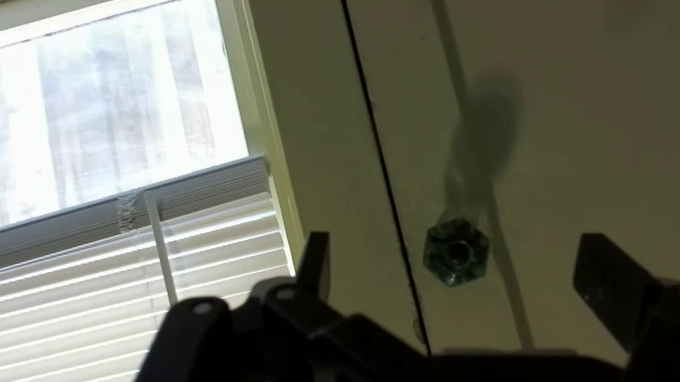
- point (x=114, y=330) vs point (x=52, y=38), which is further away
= point (x=52, y=38)
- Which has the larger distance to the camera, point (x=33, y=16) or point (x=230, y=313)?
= point (x=33, y=16)
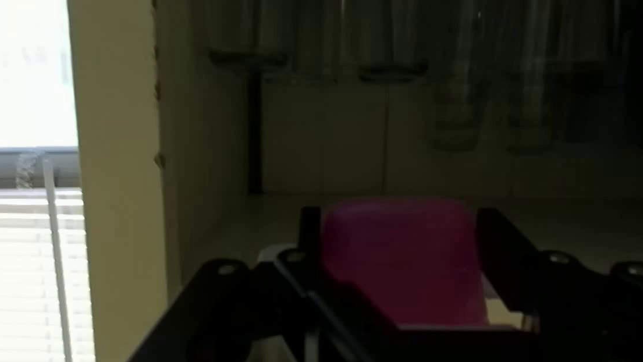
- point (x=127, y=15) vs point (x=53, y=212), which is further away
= point (x=53, y=212)
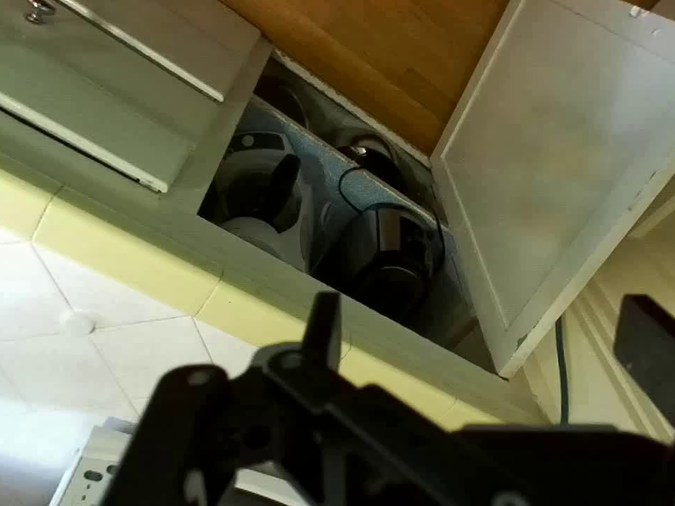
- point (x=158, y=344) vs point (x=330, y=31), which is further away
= point (x=330, y=31)
